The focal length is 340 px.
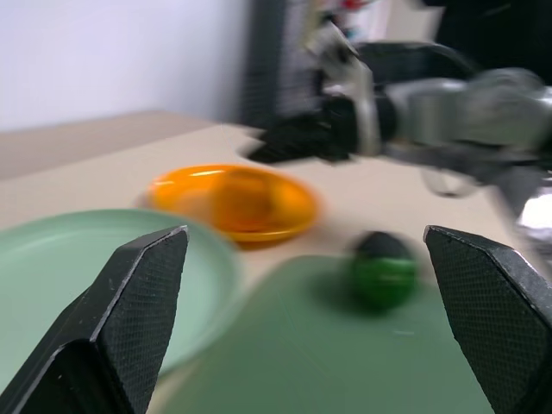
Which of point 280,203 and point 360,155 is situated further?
point 280,203

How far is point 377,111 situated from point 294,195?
0.177m

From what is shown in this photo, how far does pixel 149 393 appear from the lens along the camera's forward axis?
0.070m

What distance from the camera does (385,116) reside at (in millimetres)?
295

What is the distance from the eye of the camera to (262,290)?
26.8 cm

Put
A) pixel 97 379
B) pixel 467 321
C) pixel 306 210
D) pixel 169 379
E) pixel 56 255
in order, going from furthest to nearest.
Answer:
pixel 306 210, pixel 56 255, pixel 169 379, pixel 467 321, pixel 97 379

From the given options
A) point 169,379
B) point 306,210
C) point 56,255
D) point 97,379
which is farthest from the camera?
point 306,210

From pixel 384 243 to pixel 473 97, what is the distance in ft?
0.480

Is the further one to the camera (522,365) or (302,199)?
(302,199)

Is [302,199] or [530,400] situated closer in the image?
[530,400]

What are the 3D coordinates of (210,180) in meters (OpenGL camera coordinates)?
(-0.089, 0.037, -0.455)

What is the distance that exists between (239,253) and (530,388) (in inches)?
10.57

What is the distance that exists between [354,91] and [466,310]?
24.9 centimetres

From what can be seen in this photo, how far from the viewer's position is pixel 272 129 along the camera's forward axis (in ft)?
1.064

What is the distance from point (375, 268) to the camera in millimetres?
244

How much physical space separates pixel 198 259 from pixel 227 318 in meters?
0.081

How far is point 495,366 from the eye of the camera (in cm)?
7.0

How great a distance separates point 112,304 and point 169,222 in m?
0.265

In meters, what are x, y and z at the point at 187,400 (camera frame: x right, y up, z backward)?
(-0.047, -0.101, -0.176)

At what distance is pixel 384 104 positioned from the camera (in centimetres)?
29.5

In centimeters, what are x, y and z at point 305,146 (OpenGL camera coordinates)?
(2.7, 5.7, -31.4)

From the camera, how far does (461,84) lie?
11.19 inches

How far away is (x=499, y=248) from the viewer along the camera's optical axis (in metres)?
0.074
